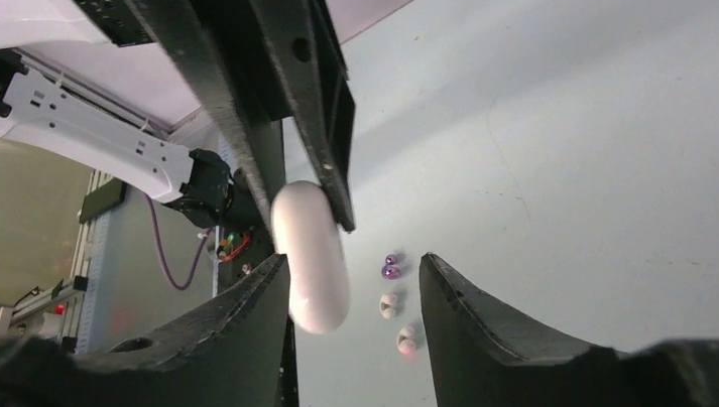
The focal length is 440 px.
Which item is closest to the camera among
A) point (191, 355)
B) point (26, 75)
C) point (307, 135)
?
point (191, 355)

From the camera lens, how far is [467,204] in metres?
0.48

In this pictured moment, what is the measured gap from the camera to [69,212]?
200.5 cm

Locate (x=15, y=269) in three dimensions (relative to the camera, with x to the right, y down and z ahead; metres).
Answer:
(-1.518, 0.291, 1.877)

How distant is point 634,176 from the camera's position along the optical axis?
0.40 meters

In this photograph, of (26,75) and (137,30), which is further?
(26,75)

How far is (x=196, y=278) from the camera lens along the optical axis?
0.69 metres

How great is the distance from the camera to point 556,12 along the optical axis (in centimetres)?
51.5

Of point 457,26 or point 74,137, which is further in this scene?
point 457,26

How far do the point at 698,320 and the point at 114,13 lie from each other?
0.47 metres

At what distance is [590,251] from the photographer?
398mm

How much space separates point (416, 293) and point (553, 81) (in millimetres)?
280

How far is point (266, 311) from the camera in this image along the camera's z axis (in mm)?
108

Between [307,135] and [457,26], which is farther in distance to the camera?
[457,26]

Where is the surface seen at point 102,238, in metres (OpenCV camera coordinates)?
(-0.543, 0.073, 0.904)

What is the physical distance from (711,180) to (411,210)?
28.3 cm

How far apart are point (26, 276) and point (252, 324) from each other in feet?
7.75

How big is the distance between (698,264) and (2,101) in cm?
62.5

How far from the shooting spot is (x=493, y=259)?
443 mm

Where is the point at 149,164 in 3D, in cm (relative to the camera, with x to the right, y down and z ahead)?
(-24.5, -4.5, 50.4)

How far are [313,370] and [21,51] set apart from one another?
2.273 feet

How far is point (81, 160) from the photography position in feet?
1.52

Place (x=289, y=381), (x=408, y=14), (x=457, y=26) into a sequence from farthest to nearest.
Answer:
(x=408, y=14) → (x=457, y=26) → (x=289, y=381)
